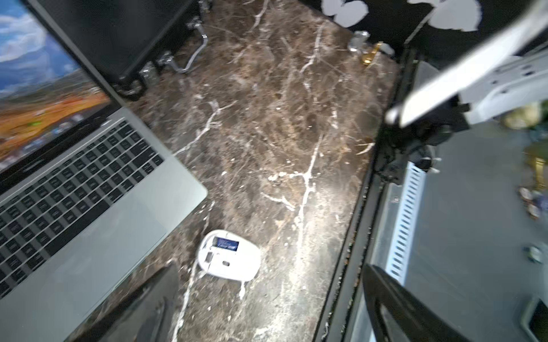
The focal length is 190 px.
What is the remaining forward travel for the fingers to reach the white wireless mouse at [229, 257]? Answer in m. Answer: 0.14 metres
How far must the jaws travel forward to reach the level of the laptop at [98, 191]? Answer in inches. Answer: 8 inches
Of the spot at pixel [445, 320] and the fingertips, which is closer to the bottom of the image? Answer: the spot at pixel [445, 320]
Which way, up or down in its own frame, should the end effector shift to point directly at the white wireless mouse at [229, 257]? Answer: down
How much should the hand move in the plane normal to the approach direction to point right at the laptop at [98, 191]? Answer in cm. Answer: left 27 centimetres, then down 8 centimetres
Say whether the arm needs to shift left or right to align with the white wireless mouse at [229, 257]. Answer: left
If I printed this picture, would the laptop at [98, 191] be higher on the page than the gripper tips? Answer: yes
